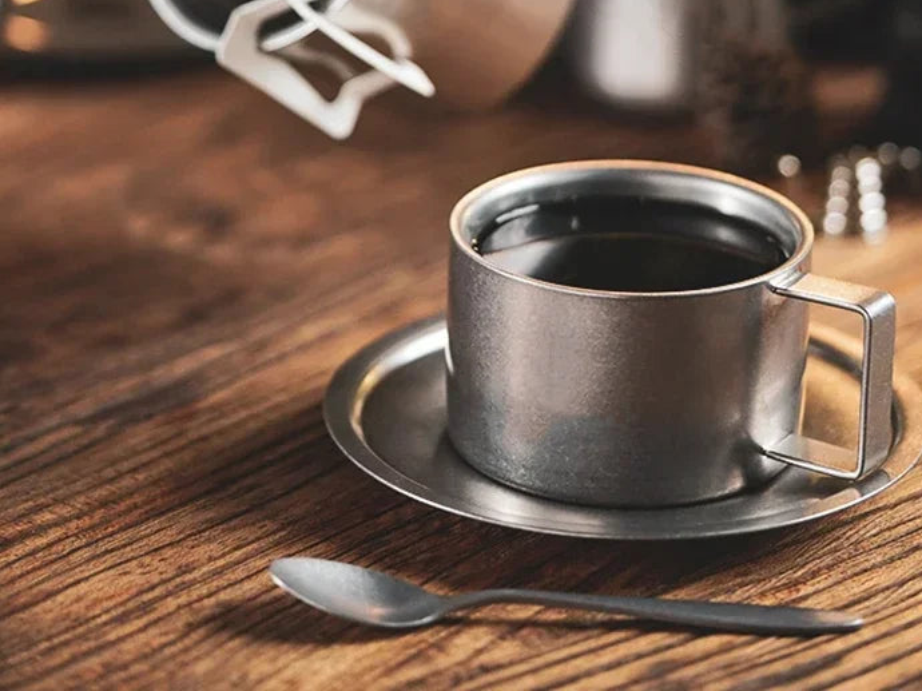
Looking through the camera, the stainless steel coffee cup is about 62.6 centimeters away.
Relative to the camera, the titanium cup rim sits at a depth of 68.6 centimeters.
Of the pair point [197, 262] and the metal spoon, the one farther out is point [197, 262].
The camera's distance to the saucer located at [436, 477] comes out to 65.8 centimeters.
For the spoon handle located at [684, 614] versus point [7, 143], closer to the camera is the spoon handle located at [684, 614].
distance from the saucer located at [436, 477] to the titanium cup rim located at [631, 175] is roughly 8.9 centimeters
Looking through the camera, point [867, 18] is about 97.2 centimeters away.
